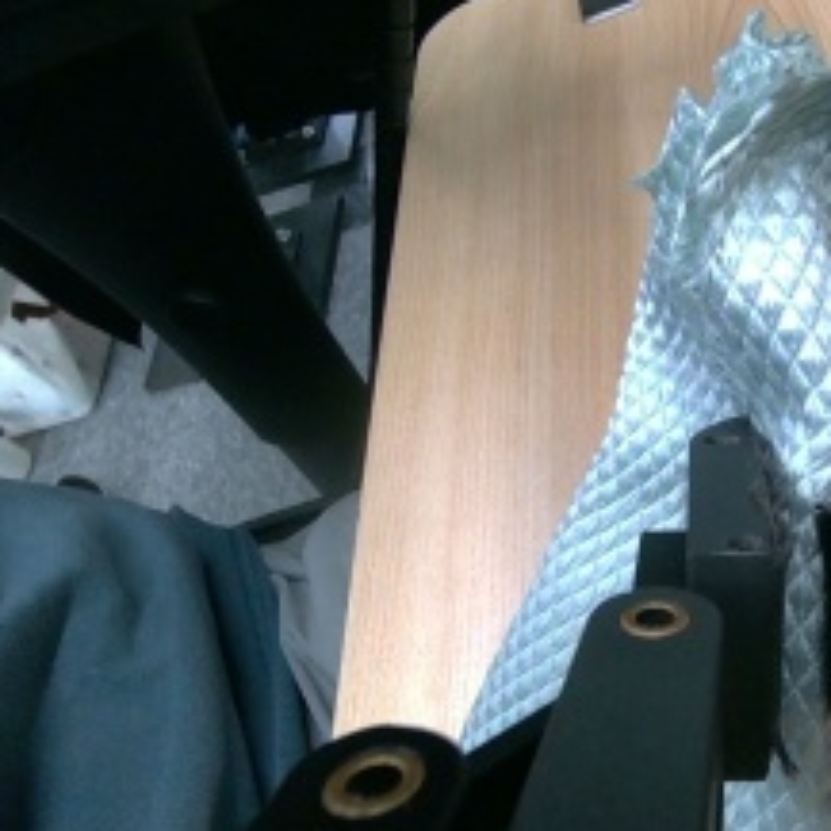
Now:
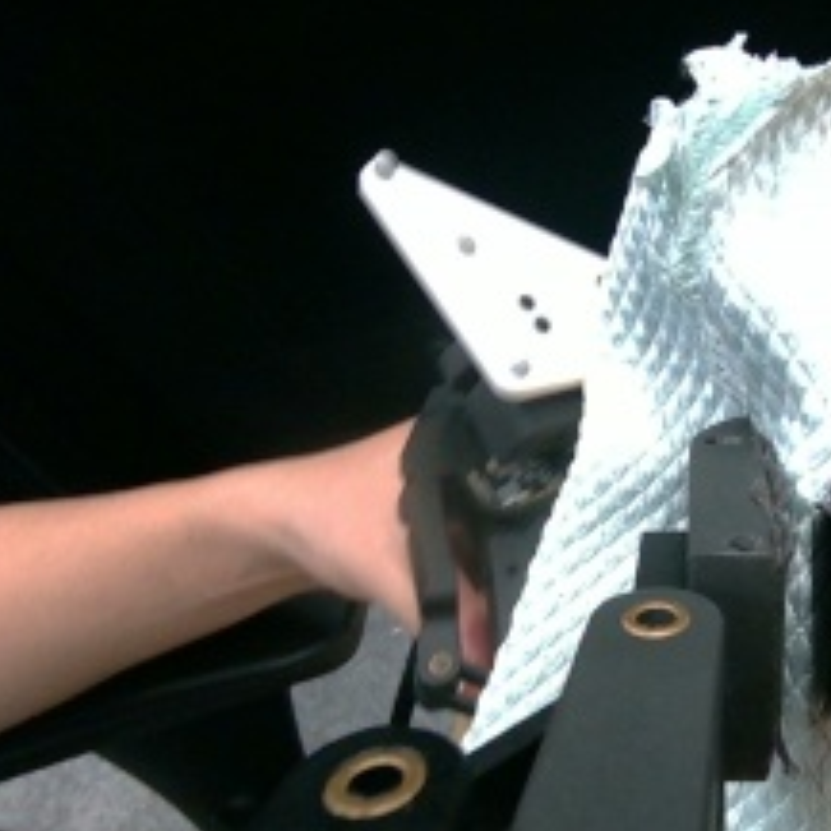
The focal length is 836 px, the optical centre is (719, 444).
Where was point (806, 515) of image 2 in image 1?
moved
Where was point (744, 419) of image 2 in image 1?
moved
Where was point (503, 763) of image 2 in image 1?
on the gripper
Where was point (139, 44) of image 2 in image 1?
out of view
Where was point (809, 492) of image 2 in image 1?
moved
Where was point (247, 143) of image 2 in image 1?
out of view
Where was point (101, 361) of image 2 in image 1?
out of view
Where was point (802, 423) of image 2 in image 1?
moved
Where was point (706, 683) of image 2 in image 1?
on the gripper
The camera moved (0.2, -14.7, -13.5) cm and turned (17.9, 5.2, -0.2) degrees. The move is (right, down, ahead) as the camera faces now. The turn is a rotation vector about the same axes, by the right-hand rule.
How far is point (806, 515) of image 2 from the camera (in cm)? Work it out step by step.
Match in image 1: it moved, so can't triangulate
Depth ≈ 9.2 cm
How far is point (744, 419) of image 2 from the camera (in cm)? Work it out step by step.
Match in image 1: it moved, so can't triangulate
Depth ≈ 10.1 cm
